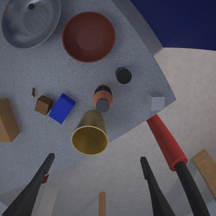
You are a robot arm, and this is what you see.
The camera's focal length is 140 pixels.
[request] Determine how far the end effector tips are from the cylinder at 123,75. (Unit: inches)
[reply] 9
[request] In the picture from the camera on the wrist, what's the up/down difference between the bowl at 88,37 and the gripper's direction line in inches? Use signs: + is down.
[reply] -6
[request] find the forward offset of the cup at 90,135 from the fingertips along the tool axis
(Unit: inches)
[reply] 8
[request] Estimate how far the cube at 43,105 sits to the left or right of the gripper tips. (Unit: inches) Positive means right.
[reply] -7
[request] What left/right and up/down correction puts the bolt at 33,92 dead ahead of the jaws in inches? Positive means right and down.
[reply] (-8, -1)
